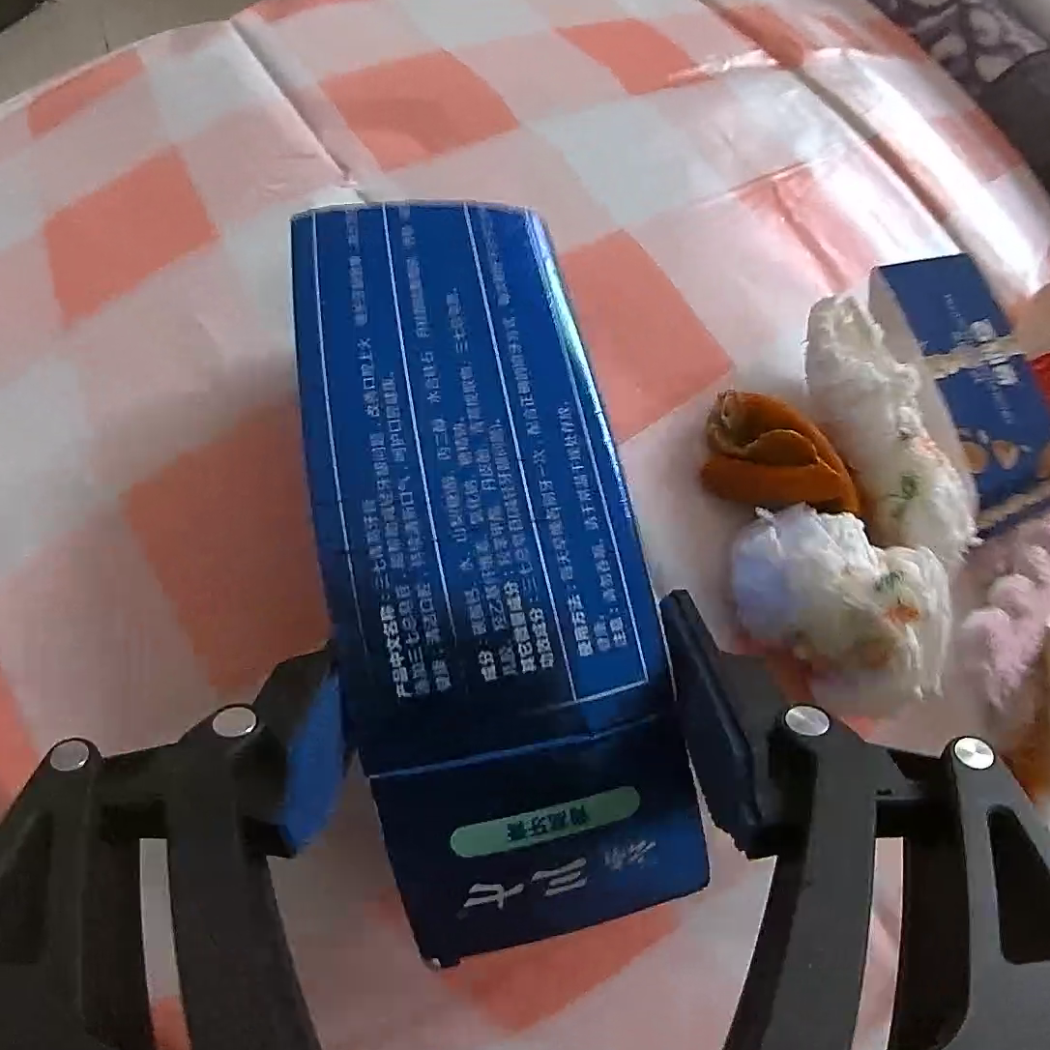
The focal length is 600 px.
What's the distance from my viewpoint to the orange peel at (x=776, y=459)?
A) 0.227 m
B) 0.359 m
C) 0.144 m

C

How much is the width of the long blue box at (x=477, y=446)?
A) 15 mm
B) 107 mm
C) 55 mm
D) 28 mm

C

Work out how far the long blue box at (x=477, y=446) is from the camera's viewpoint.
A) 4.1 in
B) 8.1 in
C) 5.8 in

A

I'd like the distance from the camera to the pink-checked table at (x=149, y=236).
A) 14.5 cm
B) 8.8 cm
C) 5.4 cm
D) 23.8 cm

A

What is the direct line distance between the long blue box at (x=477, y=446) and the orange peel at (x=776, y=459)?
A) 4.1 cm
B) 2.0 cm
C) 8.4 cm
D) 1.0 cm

C

